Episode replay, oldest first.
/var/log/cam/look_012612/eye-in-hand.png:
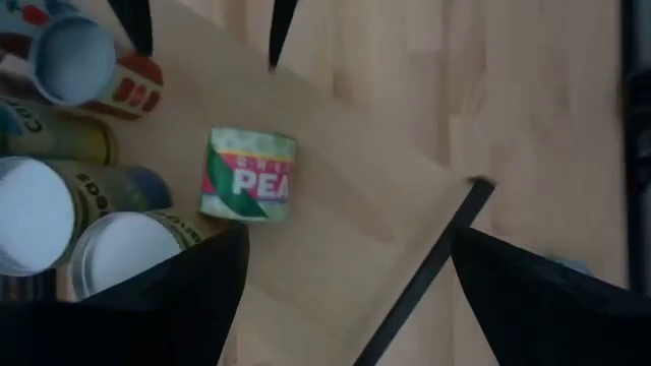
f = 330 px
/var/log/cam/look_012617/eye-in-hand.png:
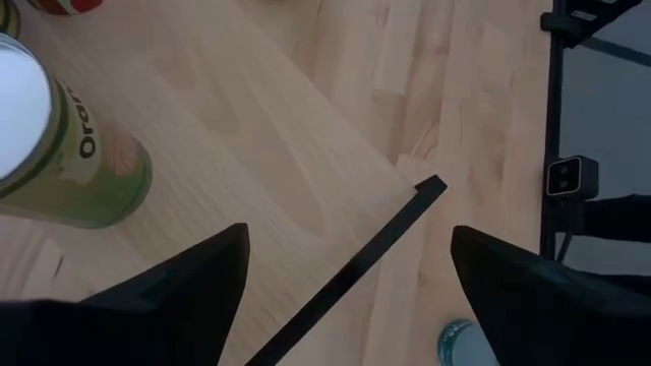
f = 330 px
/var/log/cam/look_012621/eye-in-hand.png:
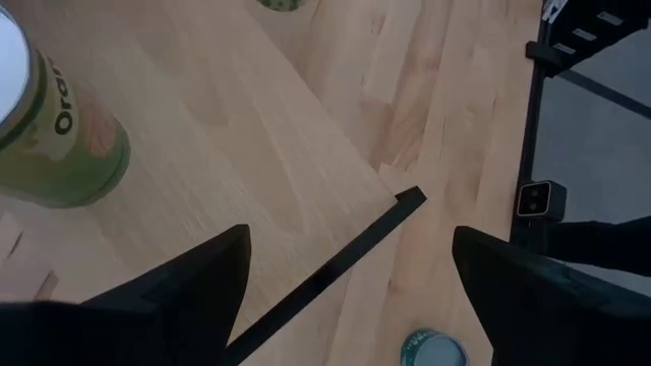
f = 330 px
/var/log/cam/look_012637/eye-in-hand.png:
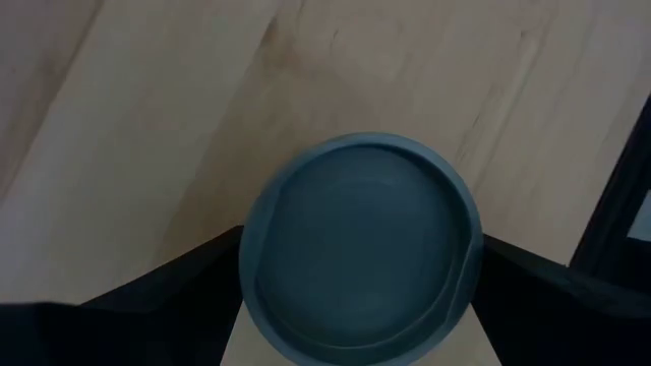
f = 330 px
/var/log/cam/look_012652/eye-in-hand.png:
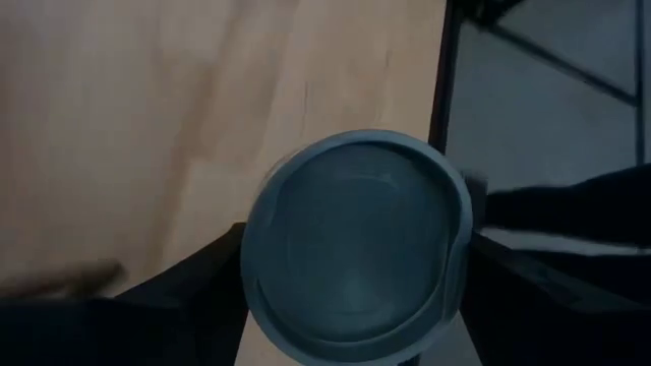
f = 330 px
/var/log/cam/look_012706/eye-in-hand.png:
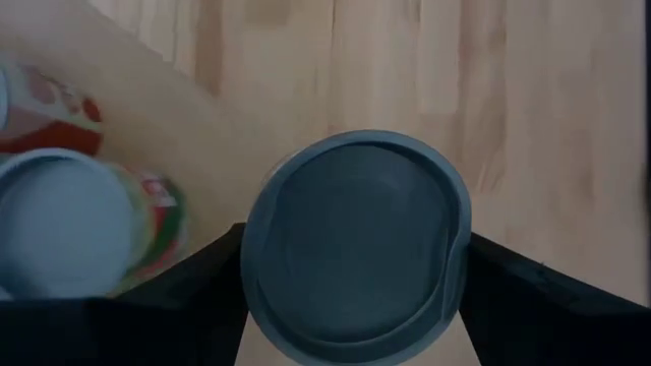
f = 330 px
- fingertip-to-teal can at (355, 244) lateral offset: 0.2 cm to the left
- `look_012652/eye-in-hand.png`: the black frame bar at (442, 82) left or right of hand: right
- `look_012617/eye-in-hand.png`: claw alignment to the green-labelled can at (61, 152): 11.5 cm to the left, 2.4 cm up
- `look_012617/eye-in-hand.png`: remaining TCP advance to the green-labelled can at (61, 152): 2.8 cm
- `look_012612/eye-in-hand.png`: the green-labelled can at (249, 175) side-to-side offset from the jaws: 5.9 cm to the left
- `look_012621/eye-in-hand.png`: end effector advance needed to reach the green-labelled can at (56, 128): 3.4 cm
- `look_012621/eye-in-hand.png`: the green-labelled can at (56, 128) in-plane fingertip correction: 12.0 cm to the left, 3.2 cm up
